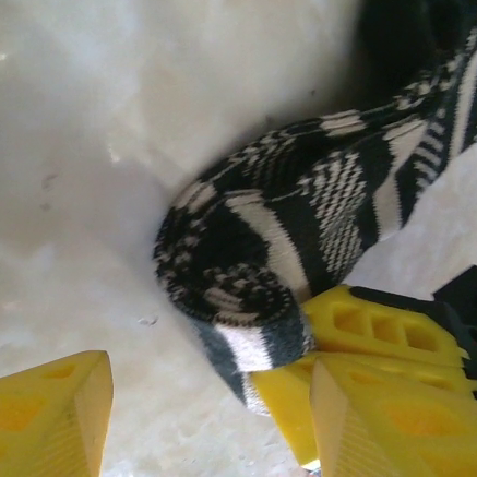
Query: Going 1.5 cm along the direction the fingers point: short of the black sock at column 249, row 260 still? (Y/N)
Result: Y
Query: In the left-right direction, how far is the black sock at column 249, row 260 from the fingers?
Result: For the black sock at column 249, row 260: 10 mm to the right.
